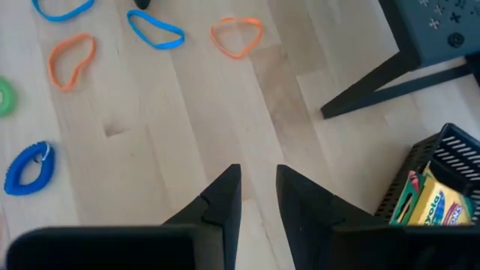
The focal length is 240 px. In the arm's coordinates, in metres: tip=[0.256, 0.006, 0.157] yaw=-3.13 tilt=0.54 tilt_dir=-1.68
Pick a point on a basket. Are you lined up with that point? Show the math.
Basket: at (451, 148)
Going straight down, the gripper lands at: (237, 176)
Offset right in the picture ≈ 0.242 m
Offset up in the picture ≈ 0.032 m
Picture right, in the arm's axes = (cos(yaw), sin(yaw)) = (cos(-3.13), sin(-3.13)) = (-1.000, -0.012)
Picture up, in the arm's axes = (-sin(yaw), cos(yaw)) = (0.012, -1.000)
Move = offset right × picture right + offset up × picture up = 0.242 × (-1.000, -0.012) + 0.032 × (0.012, -1.000) = (-0.242, -0.035) m
Goal = tip + move = (0.256, 0.006) + (-0.242, -0.035) = (0.014, -0.029) m
Distance to move = √((-0.242)² + (-0.035)²) = 0.245 m
Lined up (within 0.02 m)? 0.245 ≥ 0.02, so no
